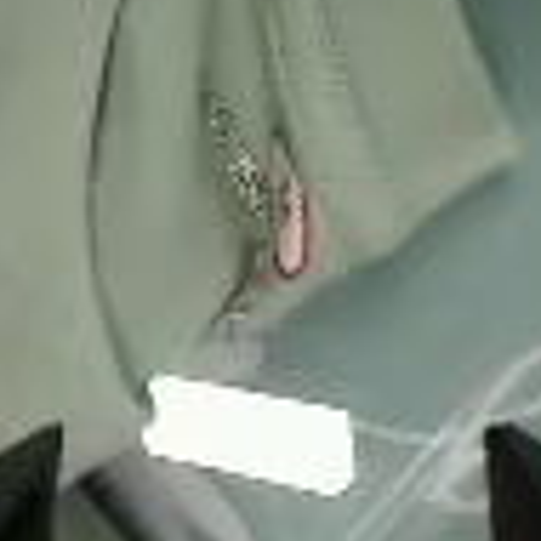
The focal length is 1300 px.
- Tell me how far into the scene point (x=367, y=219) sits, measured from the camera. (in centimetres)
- 24.5cm
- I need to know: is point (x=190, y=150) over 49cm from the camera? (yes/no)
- no
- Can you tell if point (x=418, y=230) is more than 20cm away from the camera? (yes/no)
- yes
